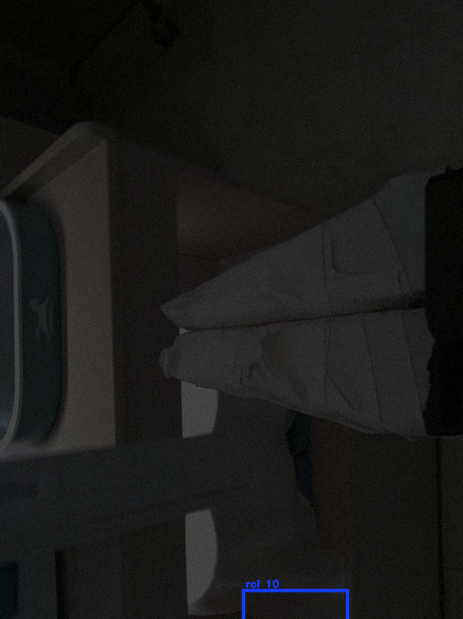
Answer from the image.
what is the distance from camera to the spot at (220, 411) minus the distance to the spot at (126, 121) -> -1.363 meters.
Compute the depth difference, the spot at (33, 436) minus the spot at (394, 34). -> -0.719 meters.
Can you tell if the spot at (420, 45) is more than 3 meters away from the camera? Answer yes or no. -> No.
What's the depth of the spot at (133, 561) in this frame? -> 0.528 meters.
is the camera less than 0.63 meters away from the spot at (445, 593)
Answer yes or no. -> No.
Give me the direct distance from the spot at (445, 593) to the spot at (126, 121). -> 2.036 meters.
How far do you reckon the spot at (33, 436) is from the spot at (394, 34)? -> 1.321 meters.
